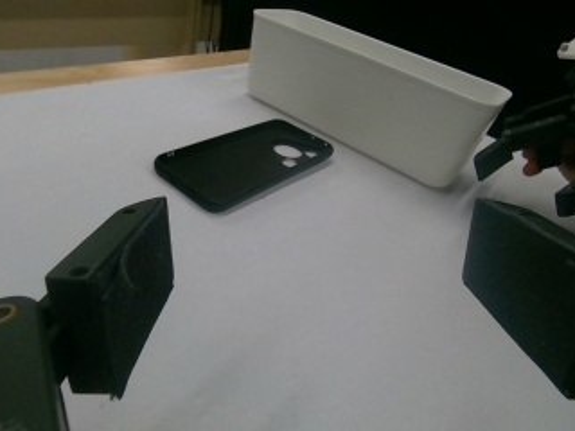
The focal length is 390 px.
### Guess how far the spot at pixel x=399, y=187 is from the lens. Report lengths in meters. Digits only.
0.375

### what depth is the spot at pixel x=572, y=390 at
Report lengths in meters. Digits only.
0.078

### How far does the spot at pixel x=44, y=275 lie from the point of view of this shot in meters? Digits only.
0.205

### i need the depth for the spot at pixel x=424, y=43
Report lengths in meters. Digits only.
0.984

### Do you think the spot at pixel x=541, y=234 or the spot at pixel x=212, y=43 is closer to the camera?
spot at pixel x=541, y=234

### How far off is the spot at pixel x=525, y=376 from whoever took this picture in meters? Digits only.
0.228

